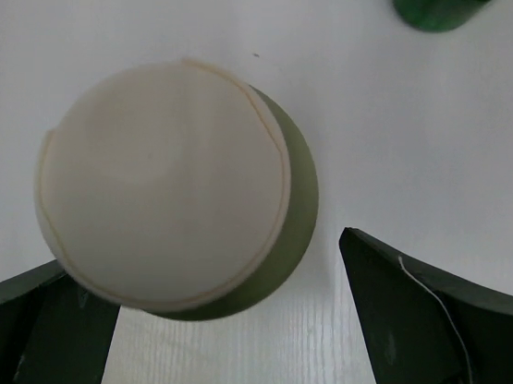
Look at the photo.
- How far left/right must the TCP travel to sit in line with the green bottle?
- right 10.4 cm
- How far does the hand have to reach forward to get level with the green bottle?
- 11.9 cm
